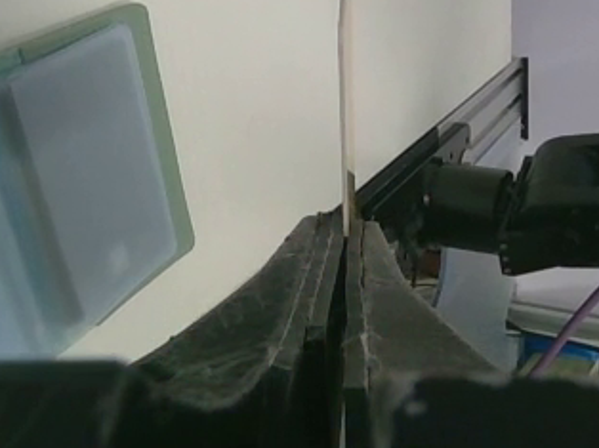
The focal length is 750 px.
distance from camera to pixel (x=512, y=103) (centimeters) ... 74.9
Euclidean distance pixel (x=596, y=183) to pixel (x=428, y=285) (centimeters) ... 17.3
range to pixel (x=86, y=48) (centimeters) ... 25.0
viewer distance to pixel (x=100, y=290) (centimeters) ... 27.6
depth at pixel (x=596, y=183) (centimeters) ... 45.5
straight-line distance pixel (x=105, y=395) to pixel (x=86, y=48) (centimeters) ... 23.3
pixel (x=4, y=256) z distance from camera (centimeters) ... 23.6
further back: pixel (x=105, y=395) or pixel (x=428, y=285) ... pixel (x=428, y=285)
